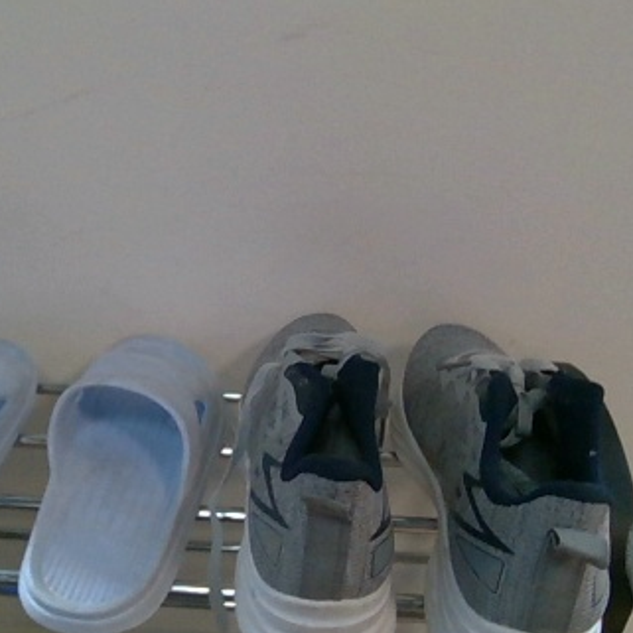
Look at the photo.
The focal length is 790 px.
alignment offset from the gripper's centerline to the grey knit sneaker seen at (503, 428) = right 5 in and down 6 in
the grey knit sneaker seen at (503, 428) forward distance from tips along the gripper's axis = 9 in
